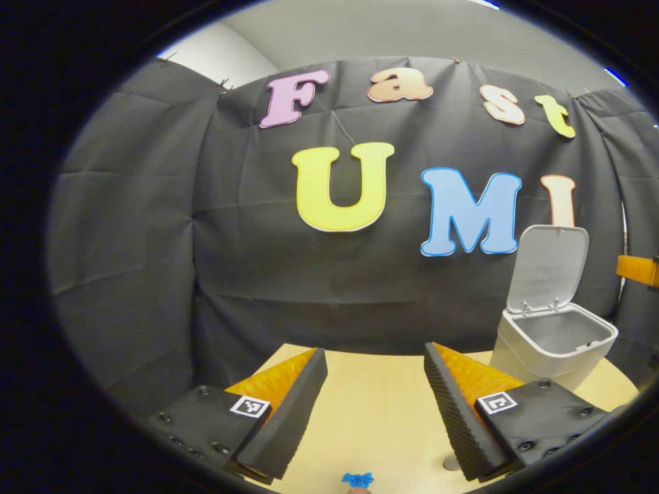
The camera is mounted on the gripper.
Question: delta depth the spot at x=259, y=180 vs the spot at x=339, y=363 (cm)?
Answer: approx. 16.6 centimeters

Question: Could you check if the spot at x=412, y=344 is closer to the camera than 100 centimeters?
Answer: yes

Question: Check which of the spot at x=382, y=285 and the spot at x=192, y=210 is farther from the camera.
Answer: the spot at x=192, y=210

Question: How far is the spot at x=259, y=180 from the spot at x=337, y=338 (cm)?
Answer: approx. 74.2 centimeters

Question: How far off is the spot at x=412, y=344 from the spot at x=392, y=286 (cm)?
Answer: approx. 27.0 centimeters

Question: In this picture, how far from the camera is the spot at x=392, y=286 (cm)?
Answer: approx. 68.7 centimeters

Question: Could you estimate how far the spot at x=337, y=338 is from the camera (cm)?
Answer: approx. 75.4 centimeters

